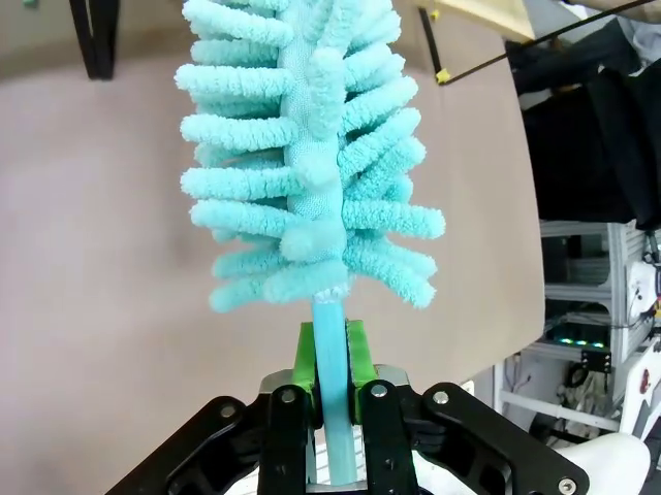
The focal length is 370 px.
Q1. Please tell me the depth of the point at (x=33, y=337) as seen from the camera.
A1. 247 mm

Q2. How much farther from the camera is the point at (x=559, y=409) than the point at (x=247, y=21)?
A2. 1348 mm

Q3. Along the viewing direction, how far away is the point at (x=380, y=127)?
A3. 99 mm

